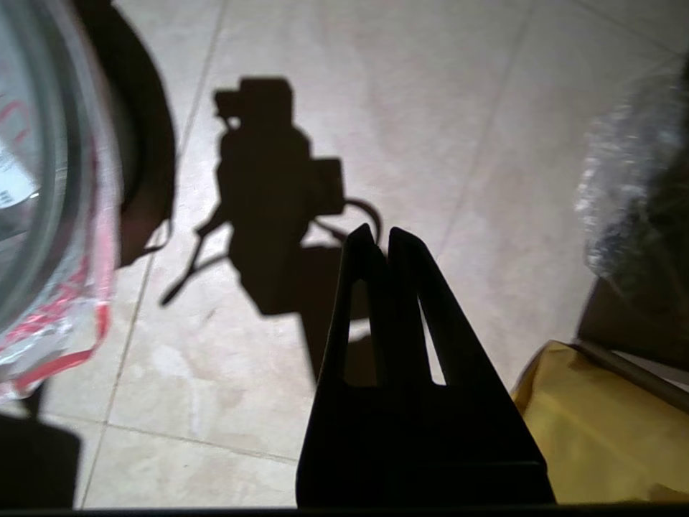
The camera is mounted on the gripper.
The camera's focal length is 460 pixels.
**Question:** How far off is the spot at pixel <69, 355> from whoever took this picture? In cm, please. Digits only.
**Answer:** 24.0

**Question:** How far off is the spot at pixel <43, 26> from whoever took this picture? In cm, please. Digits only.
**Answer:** 19.3

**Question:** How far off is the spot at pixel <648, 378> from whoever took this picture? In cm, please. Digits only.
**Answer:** 50.1

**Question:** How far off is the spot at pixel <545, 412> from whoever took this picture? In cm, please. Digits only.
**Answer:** 53.9

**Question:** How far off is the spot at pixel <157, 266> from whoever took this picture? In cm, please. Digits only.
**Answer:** 48.5

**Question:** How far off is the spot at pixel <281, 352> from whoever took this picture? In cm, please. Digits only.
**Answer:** 53.0

